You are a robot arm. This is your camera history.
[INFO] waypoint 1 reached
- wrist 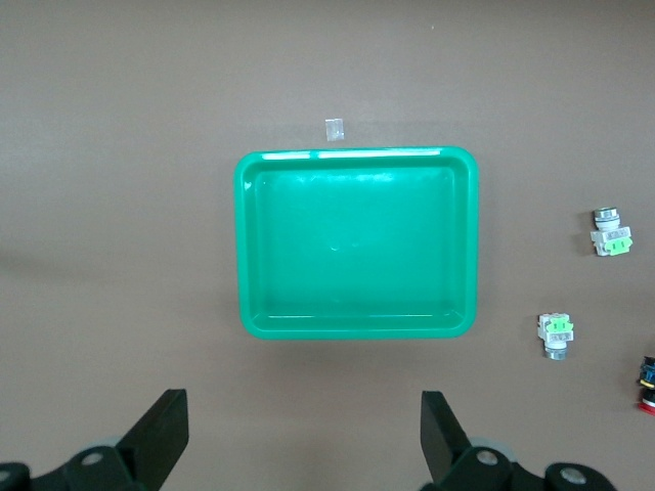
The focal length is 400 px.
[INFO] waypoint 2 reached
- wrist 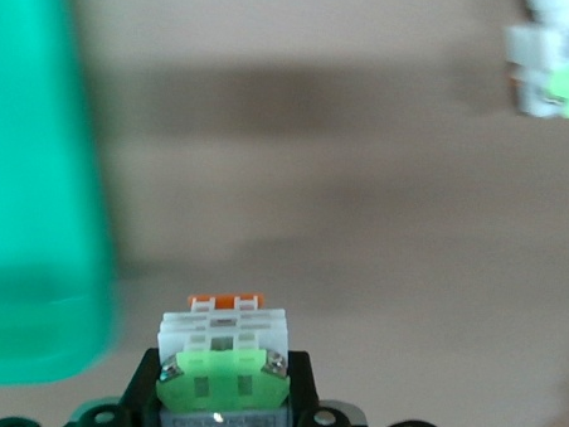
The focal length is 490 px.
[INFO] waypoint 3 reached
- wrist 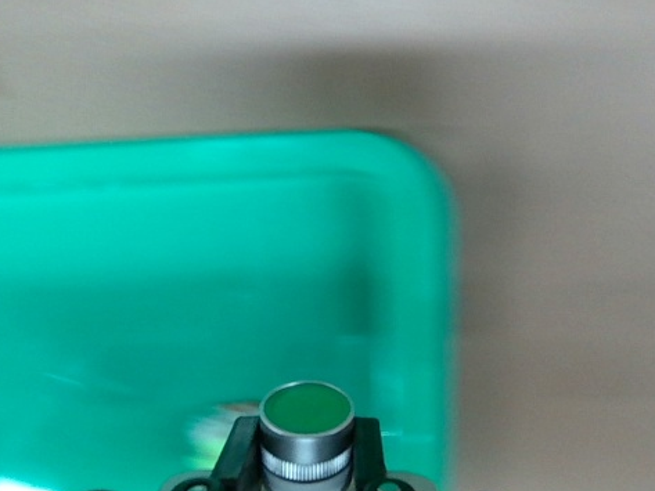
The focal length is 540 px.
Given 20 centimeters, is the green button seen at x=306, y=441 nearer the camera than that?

Yes.

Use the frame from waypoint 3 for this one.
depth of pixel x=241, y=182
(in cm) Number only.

23.7

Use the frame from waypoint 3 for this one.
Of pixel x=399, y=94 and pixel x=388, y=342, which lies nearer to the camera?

pixel x=399, y=94

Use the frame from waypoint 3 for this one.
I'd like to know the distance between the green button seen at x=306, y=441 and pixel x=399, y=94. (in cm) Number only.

14.6

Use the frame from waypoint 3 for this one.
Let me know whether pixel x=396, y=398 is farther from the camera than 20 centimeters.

Yes.

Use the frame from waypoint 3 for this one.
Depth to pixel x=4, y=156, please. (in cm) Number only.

22.4

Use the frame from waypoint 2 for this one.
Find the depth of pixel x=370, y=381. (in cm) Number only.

27.7

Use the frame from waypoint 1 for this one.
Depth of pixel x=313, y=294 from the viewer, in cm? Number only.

58.7

